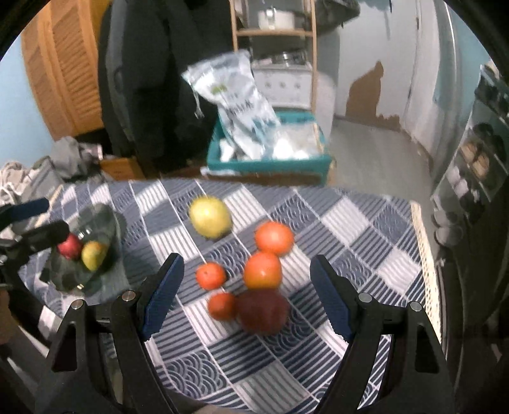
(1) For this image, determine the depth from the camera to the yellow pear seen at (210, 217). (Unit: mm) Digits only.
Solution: 321
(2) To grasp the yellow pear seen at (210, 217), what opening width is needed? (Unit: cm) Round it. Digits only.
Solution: 7
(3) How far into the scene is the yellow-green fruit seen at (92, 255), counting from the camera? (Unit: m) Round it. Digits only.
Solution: 0.28
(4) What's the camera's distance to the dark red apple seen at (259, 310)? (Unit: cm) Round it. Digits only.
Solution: 22
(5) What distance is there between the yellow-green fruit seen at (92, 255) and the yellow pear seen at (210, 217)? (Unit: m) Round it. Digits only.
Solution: 0.25
